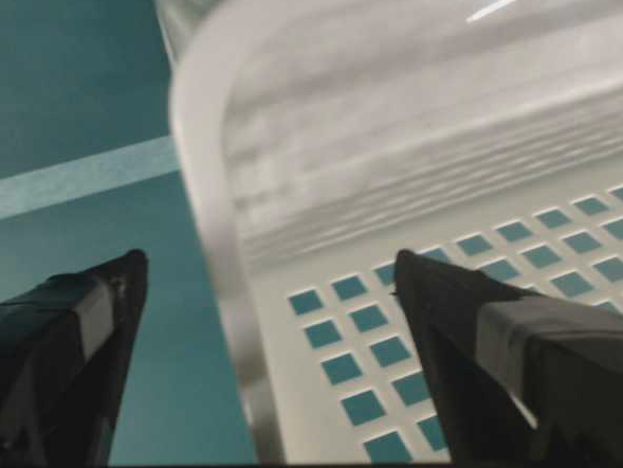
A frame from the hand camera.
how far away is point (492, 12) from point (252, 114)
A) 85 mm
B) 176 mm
A) 85 mm
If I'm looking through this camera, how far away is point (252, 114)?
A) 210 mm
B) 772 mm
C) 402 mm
A) 210 mm
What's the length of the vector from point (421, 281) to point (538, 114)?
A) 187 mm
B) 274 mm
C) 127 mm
C) 127 mm
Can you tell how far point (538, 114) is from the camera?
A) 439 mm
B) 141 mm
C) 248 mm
C) 248 mm
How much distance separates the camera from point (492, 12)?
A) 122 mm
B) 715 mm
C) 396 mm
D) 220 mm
D) 220 mm
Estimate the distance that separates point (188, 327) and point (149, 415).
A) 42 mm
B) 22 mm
A) 42 mm
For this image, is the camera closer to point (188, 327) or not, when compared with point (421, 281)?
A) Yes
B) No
B) No
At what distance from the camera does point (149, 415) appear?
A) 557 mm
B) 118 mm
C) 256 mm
C) 256 mm
